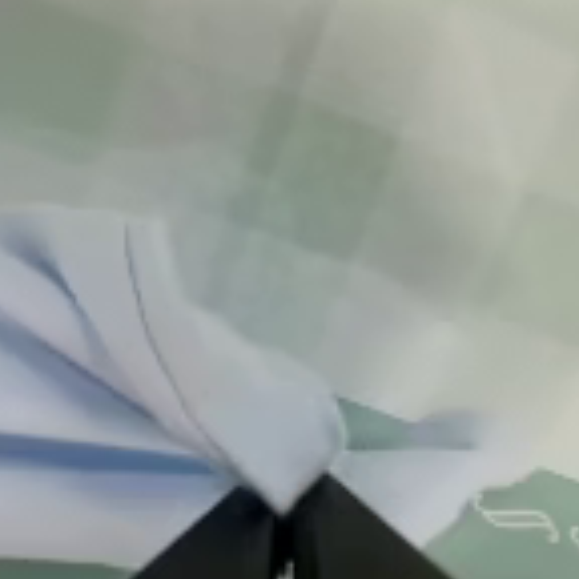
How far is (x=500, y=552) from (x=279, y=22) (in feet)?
0.60

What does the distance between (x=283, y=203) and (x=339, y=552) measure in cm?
13.9

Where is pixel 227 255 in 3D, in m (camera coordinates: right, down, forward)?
(-0.018, -0.010, 0.271)

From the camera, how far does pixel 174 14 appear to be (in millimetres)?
251

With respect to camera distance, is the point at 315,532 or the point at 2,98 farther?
the point at 2,98

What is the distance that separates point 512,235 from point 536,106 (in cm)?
3.8

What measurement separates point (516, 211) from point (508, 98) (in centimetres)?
3.3

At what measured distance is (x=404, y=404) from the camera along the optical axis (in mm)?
288

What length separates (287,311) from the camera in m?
0.28

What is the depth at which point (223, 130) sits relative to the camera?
261 mm

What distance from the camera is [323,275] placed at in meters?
0.28

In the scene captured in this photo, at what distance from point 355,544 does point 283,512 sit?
0.085ft

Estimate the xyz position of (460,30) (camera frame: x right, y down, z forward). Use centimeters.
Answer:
(4.7, -7.2, 25.8)

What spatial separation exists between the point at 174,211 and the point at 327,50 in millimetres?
63

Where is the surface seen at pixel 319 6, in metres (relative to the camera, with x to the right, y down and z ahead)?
(0.008, -0.077, 0.253)

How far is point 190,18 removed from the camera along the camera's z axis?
252 mm

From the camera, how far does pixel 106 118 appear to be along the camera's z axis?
257 millimetres

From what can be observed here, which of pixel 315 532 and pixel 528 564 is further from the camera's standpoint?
pixel 528 564

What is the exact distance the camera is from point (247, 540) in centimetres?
15.0

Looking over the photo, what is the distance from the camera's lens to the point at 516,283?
0.28 m
